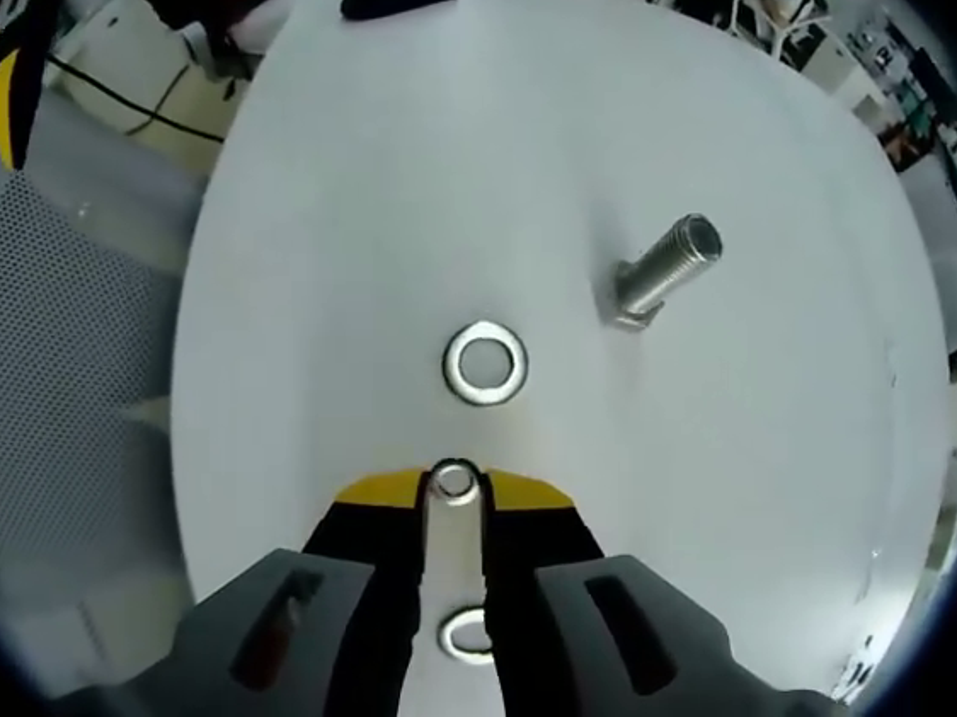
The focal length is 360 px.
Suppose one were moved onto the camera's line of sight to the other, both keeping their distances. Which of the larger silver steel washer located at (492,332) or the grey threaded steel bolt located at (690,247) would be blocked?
the larger silver steel washer
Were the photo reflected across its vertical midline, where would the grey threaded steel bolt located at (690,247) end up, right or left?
left
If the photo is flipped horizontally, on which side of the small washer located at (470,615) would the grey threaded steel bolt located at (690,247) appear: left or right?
left
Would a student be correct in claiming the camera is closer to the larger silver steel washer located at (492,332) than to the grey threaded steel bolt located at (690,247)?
no
